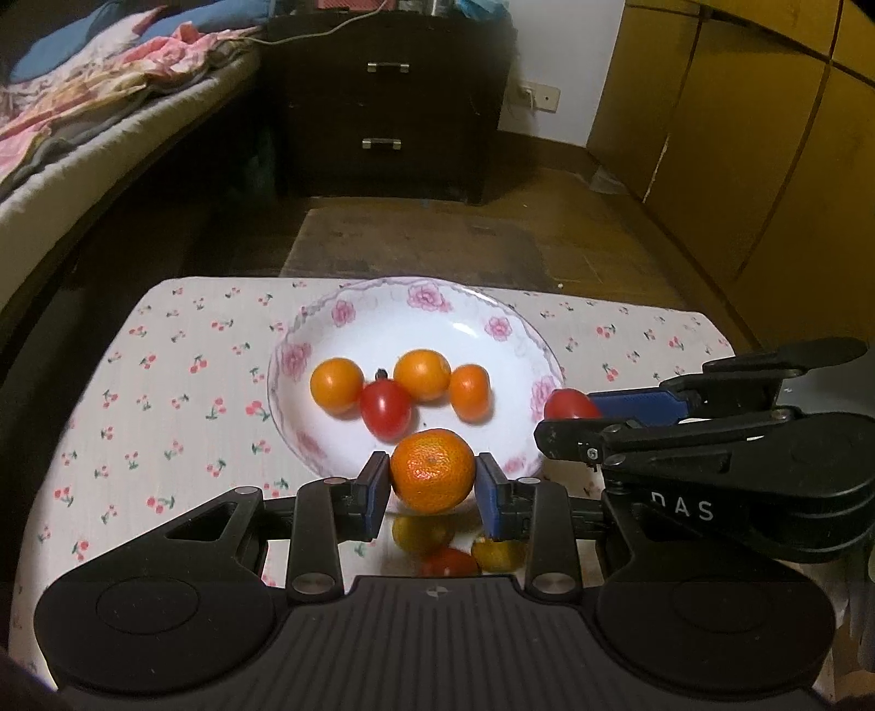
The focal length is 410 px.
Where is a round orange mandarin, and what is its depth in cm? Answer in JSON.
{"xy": [432, 470], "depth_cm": 14.1}
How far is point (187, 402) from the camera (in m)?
0.243
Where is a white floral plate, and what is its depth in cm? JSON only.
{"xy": [382, 312], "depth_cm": 30.3}
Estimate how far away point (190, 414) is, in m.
0.238
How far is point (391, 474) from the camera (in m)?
0.146
